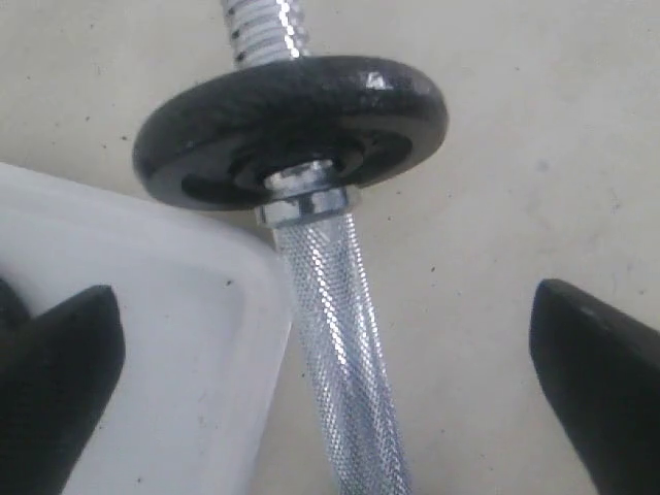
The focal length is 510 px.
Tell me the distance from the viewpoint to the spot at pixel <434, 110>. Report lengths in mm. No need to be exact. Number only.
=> 132
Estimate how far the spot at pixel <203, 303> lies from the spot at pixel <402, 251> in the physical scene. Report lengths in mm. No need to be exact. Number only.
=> 81
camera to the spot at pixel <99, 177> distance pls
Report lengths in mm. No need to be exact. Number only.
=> 202
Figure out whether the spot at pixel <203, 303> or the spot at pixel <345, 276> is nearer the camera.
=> spot at pixel <345, 276>
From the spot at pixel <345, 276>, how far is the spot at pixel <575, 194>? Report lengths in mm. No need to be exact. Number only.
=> 113
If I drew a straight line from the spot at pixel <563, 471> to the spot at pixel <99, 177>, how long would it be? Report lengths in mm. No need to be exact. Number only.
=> 215
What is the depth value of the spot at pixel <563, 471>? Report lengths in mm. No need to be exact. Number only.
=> 200
